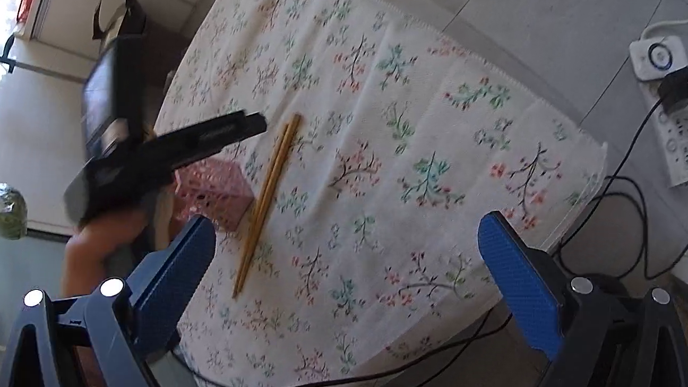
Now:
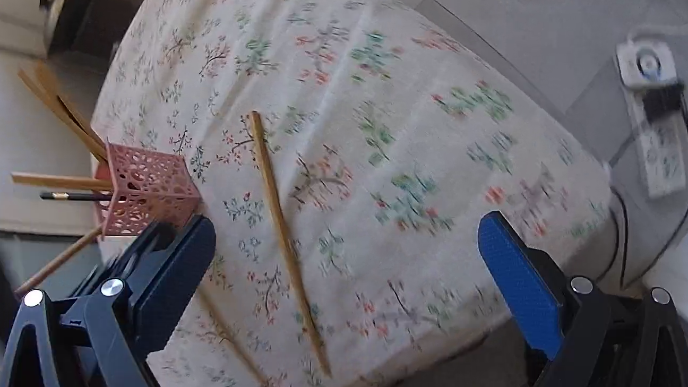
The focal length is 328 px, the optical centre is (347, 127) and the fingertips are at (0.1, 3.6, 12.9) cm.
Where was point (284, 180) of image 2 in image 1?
[325, 174]
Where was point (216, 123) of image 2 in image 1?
[268, 132]
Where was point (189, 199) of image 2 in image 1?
[243, 197]
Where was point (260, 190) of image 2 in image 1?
[305, 184]
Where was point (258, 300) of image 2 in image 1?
[300, 283]
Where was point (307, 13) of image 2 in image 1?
[342, 34]
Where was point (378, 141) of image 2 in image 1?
[401, 134]
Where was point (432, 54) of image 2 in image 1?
[443, 60]
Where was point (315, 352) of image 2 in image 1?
[348, 327]
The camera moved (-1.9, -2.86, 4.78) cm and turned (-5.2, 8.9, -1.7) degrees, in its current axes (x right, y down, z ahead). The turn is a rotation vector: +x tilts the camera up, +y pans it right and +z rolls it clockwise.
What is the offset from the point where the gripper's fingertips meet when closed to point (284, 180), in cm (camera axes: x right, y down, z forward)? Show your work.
Match in image 1: (325, 174)
Lens distortion: small
With the camera's turn undone = (325, 174) rotated by (5.2, -8.9, 1.7) degrees = (272, 143)
Disparity in y = 143 - 180 = -37 px
Pixels from centre = 143 - 127 = 16 px
Depth = (focal length * move down - pixels from centre * move ahead) / disparity = (328 * (-2.86) - 16 * 4.78) / (-37) = (-938.08 - 76.48) / (-37) = -1014.56 / (-37) = 27.4 cm
Right of the camera ~ -5.3 cm
Down from the camera ~ 4.6 cm
Offset = (right, down, depth) - fingertips = (-5.3, 4.6, 27.4) - (0.1, 3.6, 12.9) = (-5.4, 1.0, 14.5) cm
Between the fingers? no
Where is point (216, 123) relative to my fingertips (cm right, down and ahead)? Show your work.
Match in image 1: (268, 132)
Lens distortion: small
With the camera's turn undone = (268, 132) rotated by (5.2, -8.9, 1.7) degrees = (211, 98)
Disparity in y = 98 - 123 = -25 px
Pixels from centre = 98 - 127 = -29 px
Depth = (focal length * move down - pixels from centre * move ahead) / disparity = (328 * (-2.86) - (-29) * 4.78) / (-25) = (-938.08 - (-138.62)) / (-25) = -799.46 / (-25) = 32.0 cm
Right of the camera ~ -13.5 cm
Down from the camera ~ -0.4 cm
Offset = (right, down, depth) - fingertips = (-13.5, -0.4, 32.0) - (0.1, 3.6, 12.9) = (-13.6, -4.0, 19.1) cm
Between the fingers? no
